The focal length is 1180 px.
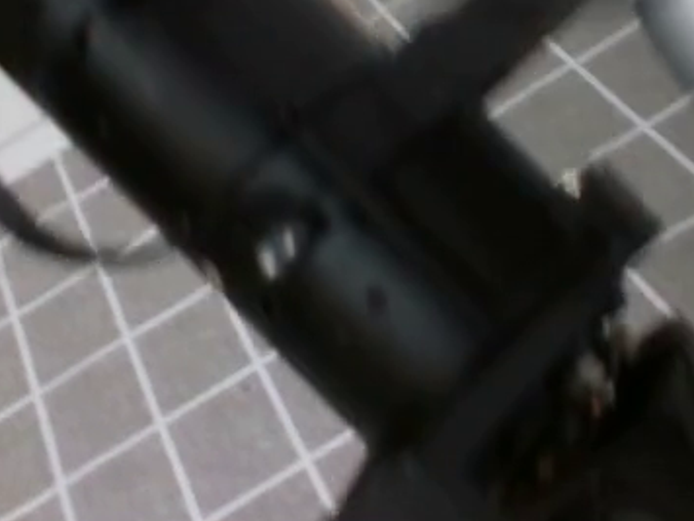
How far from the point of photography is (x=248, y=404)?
0.402 metres

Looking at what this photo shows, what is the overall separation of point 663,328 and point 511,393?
0.138ft

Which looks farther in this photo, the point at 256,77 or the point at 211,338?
the point at 211,338

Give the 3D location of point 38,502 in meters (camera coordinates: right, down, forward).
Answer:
(-0.107, 0.084, 0.411)

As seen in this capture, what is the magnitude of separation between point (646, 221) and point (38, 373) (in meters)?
0.293

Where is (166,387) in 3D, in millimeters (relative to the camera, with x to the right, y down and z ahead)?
(-65, 45, 423)

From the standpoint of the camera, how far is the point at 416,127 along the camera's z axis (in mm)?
203

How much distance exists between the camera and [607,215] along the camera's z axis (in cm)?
21.7

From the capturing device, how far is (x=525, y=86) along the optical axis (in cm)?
45.3

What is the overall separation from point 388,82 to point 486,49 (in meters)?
0.020

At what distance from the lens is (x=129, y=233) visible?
0.489 m

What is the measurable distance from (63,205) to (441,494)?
361mm

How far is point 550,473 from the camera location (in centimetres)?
20.9

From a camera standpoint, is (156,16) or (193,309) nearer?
(156,16)

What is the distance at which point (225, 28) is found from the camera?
0.206m

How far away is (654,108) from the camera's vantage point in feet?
1.374

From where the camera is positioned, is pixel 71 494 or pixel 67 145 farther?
pixel 67 145

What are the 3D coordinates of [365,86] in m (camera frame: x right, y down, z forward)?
(0.003, -0.030, 0.204)

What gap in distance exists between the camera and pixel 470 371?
7.70 inches

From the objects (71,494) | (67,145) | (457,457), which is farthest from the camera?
(67,145)

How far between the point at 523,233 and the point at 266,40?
5.6 centimetres

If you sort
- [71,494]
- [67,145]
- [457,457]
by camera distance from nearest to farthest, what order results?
[457,457]
[71,494]
[67,145]

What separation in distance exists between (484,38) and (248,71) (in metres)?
0.042
